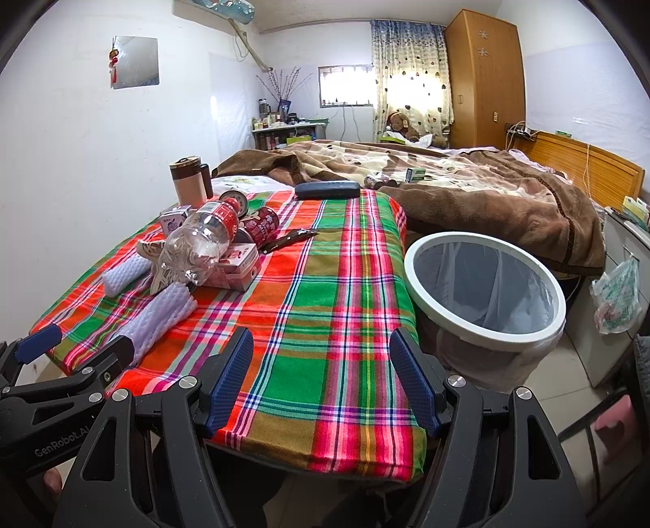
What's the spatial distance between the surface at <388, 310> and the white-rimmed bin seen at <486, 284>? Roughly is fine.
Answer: 258 mm
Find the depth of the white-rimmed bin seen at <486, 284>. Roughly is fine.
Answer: 365 mm
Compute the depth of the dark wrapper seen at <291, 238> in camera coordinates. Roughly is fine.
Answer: 366 mm
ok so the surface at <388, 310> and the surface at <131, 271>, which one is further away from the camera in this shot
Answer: the surface at <131, 271>
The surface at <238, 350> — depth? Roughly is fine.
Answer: 96 mm
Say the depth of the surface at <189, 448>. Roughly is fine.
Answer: 46 mm
